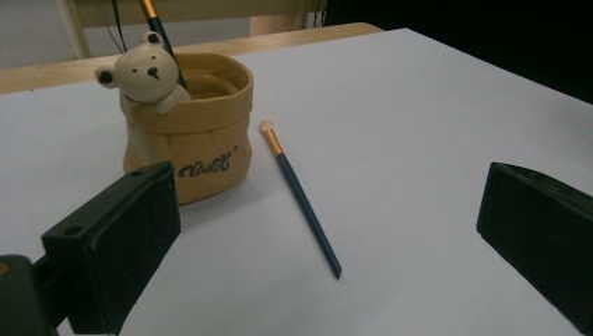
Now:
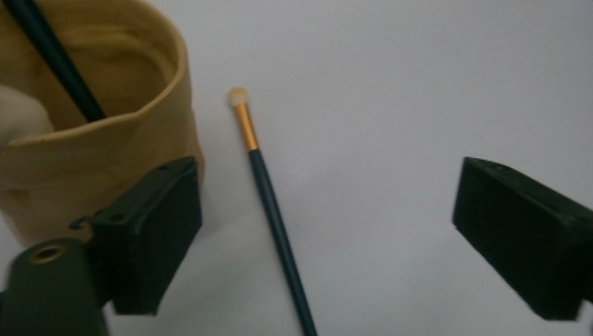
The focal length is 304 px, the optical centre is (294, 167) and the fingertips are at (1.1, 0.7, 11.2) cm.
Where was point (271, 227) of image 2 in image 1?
[297, 200]
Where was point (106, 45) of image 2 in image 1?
[199, 81]
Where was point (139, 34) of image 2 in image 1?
[219, 74]
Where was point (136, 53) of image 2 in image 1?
[215, 86]
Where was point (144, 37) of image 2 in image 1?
[223, 75]
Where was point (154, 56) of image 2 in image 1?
[227, 86]
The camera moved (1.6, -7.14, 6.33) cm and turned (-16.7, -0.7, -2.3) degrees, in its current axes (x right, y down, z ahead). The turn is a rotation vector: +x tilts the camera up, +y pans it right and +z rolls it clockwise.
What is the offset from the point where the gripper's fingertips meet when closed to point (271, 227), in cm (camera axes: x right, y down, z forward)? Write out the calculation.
Same point in image 1: (297, 200)
Lens distortion: small
Without the rotation = (297, 200) rotated by (16.7, 0.7, 2.3) degrees = (301, 111)
Shift in y = 111 − 227 = -116 px
Pixels from centre = 111 − 167 = -56 px
Depth = (focal length × move down − pixels from centre × move ahead) ÷ shift = (304 × (-7.14) − (-56) × 6.33) ÷ (-116) = (-2170.56 − (-354.48)) ÷ (-116) = -1816.08 ÷ (-116) = 15.7 cm
Right of the camera = (x − centre x) × depth ÷ focal length = (271 − 294) × 15.7 ÷ 304 = -1.2 cm
Down from the camera = (y − centre y) × depth ÷ focal length = (227 − 167) × 15.7 ÷ 304 = 3.1 cm
Offset = (right, down, depth) − fingertips = (-1.2, 3.1, 15.7) − (1.1, 0.7, 11.2) = (-2.3, 2.4, 4.5) cm
Between the fingers? no
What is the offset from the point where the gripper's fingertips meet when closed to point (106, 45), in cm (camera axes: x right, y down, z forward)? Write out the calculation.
Same point in image 1: (199, 81)
Lens distortion: small
Without the rotation = (199, 81) rotated by (16.7, 0.7, 2.3) degrees = (196, -31)
Shift in x = 196 − 106 = 90 px
Pixels from centre = 196 − 294 = -98 px
Depth = (focal length × move right − pixels from centre × move ahead) ÷ shift = (304 × 1.6 − (-98) × 6.33) ÷ 90 = (486.4 − (-620.34)) ÷ 90 = 1106.74 ÷ 90 = 12.3 cm
Right of the camera = (x − centre x) × depth ÷ focal length = (106 − 294) × 12.3 ÷ 304 = -7.6 cm
Down from the camera = (y − centre y) × depth ÷ focal length = (45 − 167) × 12.3 ÷ 304 = -4.9 cm
Offset = (right, down, depth) − fingertips = (-7.6, -4.9, 12.3) − (1.1, 0.7, 11.2) = (-8.7, -5.6, 1.1) cm
Between the fingers? no
